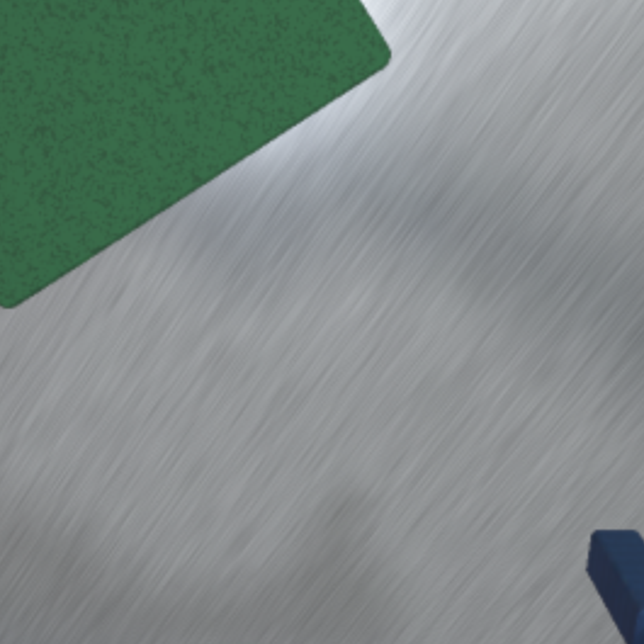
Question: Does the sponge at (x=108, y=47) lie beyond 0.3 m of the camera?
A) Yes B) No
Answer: B

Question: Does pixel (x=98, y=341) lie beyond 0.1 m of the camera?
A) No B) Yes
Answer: B

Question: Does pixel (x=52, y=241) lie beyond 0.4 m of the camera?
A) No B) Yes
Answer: A

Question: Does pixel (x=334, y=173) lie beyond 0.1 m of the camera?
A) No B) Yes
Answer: B

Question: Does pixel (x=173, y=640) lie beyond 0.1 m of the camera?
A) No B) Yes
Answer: B

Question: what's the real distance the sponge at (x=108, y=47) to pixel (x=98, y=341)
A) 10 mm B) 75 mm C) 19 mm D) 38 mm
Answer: B

